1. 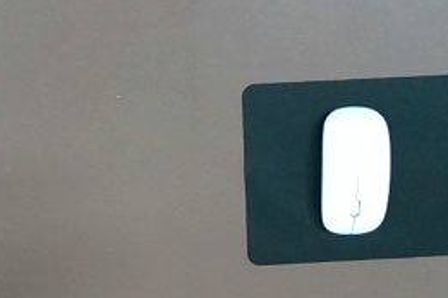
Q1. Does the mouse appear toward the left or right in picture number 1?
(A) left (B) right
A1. (B) right

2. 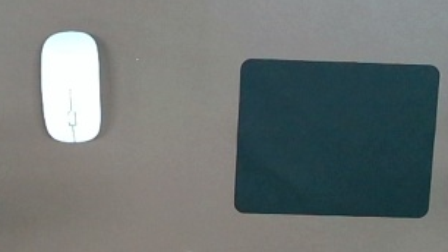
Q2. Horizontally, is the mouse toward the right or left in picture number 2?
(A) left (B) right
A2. (A) left

